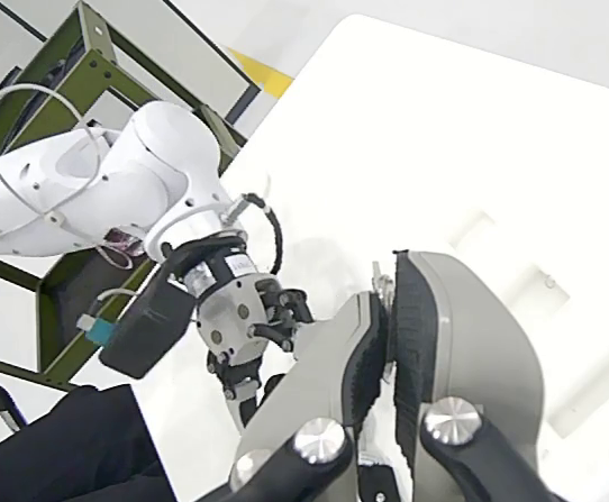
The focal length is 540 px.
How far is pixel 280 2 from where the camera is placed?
2487 millimetres

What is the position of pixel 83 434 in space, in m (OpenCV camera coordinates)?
(-0.359, 0.297, 0.914)

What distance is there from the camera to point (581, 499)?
294 mm

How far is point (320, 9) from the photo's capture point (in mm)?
2221

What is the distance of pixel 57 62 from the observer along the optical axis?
1.226 meters

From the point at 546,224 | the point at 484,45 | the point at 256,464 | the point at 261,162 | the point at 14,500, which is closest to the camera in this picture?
the point at 256,464

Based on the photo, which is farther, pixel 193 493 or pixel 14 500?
pixel 14 500

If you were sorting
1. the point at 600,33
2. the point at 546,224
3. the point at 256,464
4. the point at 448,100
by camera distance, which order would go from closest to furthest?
the point at 256,464 → the point at 546,224 → the point at 448,100 → the point at 600,33

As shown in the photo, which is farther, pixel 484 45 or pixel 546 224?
pixel 484 45

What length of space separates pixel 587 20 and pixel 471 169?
1.104 meters

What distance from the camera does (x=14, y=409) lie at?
1.122m

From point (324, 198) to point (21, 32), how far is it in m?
1.563

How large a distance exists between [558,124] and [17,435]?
3.218ft

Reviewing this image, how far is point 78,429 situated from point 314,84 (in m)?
0.662

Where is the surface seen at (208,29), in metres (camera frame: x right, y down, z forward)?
(-0.490, -1.103, 2.893)

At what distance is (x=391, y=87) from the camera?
650 mm

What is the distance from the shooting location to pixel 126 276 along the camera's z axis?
1.219m

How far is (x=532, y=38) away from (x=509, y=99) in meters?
1.051

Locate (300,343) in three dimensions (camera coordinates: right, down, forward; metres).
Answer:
(-0.007, 0.070, 0.408)

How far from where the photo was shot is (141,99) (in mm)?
959

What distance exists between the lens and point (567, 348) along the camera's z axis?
1.144ft

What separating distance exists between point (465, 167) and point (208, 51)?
1650 mm

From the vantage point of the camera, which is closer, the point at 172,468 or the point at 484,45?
the point at 172,468
